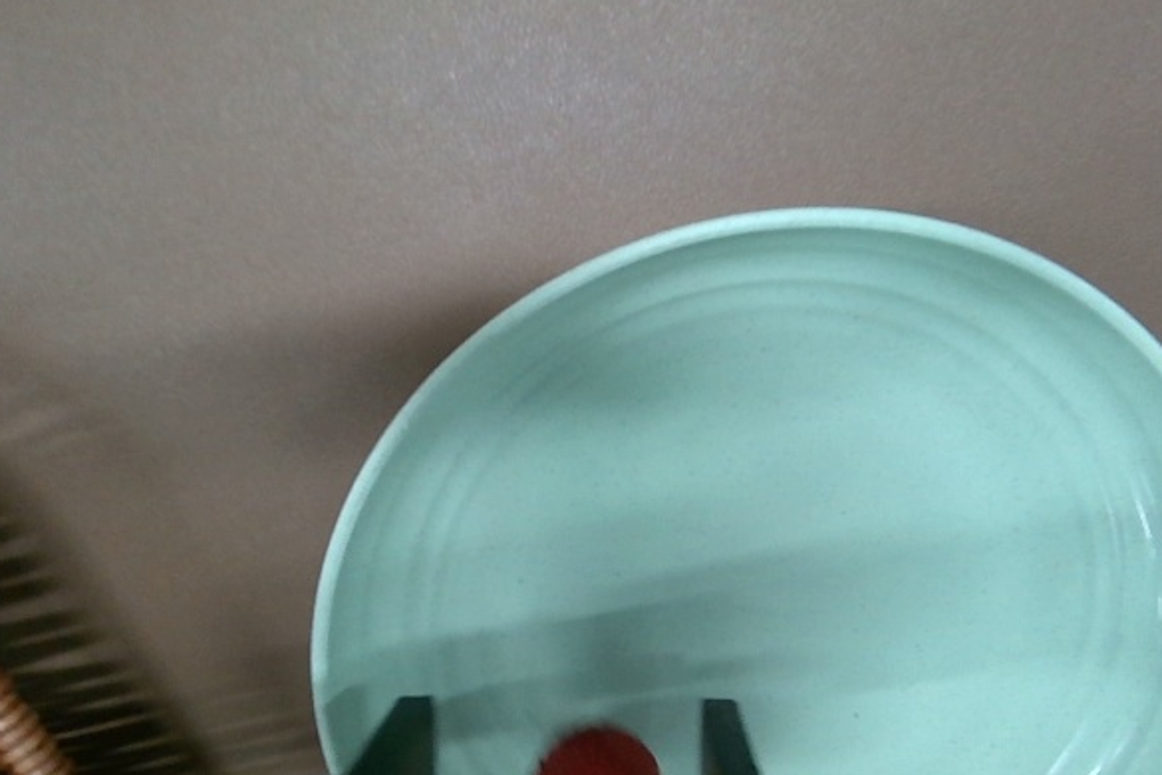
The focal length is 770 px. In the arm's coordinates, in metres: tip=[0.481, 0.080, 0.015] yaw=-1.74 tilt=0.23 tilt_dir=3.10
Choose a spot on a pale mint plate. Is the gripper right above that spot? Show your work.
Pale mint plate: pixel (849, 471)
Spot straight below the gripper: (567, 683)
Error right in the image ≈ 0.064 m
Error up in the image ≈ 0.051 m
Image right, in the arm's axes = (cos(yaw), sin(yaw)) = (cos(-1.74), sin(-1.74)) = (-0.168, -0.986)
Image up, in the arm's axes = (-sin(yaw), cos(yaw)) = (0.986, -0.168)
Move = error right · image right + error up · image up = 0.064 · (-0.168, -0.986) + 0.051 · (0.986, -0.168) = (0.040, -0.072) m
Goal = tip + move = (0.481, 0.080) + (0.040, -0.072) = (0.521, 0.008) m
Length of the move = √(0.040² + (-0.072)²) = 0.082 m
Lined up (within 0.02 m)? 0.082 ≥ 0.02, so no
